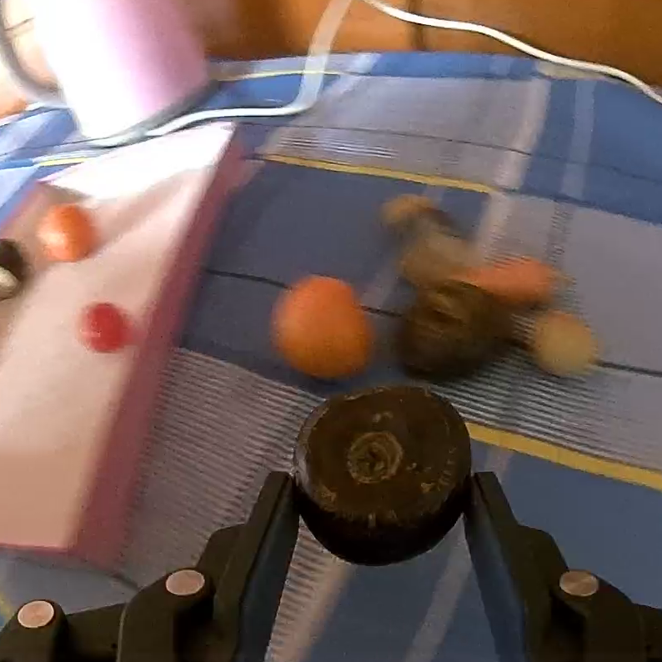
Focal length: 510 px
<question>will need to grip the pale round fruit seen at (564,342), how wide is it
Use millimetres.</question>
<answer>about 30mm</answer>
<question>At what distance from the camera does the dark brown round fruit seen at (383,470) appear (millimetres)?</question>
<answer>about 108mm</answer>
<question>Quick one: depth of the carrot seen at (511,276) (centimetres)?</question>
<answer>about 21cm</answer>
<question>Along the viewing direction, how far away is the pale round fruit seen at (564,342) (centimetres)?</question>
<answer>about 19cm</answer>
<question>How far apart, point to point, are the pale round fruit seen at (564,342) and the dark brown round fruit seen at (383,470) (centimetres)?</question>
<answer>about 11cm</answer>
